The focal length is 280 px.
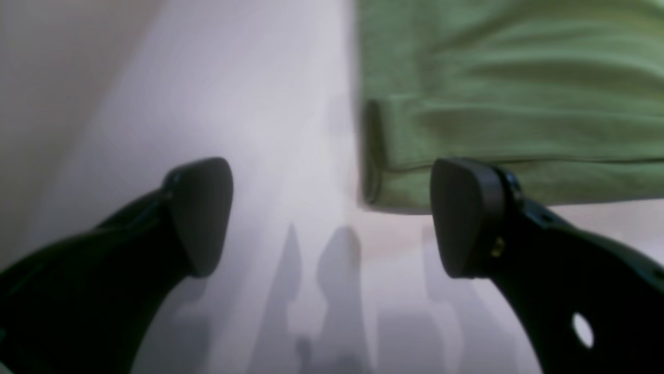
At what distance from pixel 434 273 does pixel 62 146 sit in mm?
273

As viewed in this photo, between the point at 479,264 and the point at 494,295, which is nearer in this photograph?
the point at 479,264

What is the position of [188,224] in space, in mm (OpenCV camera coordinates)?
(-39, 9, 73)

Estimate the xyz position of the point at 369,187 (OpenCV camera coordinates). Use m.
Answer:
(0.022, -0.002, 0.197)

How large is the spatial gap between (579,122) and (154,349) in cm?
32.7

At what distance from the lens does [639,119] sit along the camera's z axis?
0.203 m

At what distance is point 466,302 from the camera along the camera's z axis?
0.191m

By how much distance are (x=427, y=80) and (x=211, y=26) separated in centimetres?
16.5

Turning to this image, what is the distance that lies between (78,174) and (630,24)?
0.431 meters

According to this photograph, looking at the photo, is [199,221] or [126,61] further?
[126,61]

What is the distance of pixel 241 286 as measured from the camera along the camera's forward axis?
0.187 metres

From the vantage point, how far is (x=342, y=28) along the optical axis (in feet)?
0.688

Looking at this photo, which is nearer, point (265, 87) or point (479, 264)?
point (479, 264)

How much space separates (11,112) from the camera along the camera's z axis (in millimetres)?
195

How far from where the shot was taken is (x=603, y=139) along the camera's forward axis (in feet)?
0.652

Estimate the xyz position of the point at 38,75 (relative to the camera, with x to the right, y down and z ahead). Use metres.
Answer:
(-0.216, -0.083, 0.199)

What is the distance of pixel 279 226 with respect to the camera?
0.632 feet

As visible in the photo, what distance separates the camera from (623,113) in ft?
0.668

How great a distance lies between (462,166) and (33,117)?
0.919ft

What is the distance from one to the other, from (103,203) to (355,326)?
0.623ft

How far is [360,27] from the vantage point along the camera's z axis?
21.0 centimetres
